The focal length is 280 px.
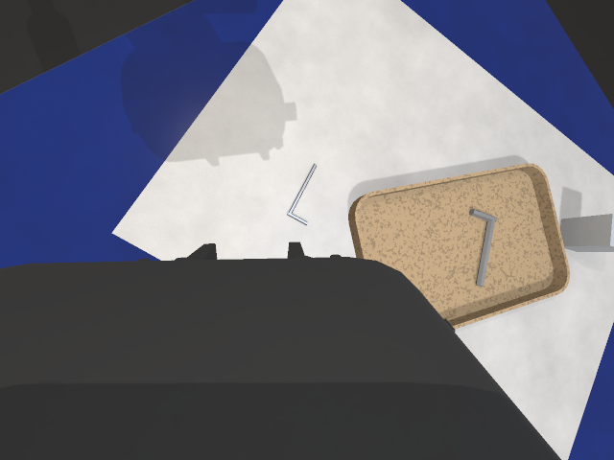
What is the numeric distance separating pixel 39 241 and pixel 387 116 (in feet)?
1.04

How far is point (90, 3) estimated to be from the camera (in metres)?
1.02

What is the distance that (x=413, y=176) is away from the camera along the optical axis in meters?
0.28

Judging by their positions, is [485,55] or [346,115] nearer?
[346,115]

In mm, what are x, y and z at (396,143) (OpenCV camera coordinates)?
(91, -88, 281)

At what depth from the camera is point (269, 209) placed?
0.811 feet

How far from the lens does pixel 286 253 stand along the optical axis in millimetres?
248

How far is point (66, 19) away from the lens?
3.272 ft

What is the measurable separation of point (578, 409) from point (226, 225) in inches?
16.76

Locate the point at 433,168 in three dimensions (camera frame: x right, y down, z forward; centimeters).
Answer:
(13.1, -6.4, 28.8)

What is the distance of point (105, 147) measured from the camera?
0.735 feet

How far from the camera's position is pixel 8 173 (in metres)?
0.21

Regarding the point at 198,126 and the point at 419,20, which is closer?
the point at 198,126

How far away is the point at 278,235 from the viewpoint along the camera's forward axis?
247 millimetres

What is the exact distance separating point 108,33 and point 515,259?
142.1 centimetres

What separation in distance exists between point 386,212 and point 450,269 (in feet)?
0.29

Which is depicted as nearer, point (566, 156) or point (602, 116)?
point (566, 156)

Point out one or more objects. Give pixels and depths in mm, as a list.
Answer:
- block (588, 233): 292 mm
- hex key (298, 196): 251 mm
- tray (454, 240): 284 mm
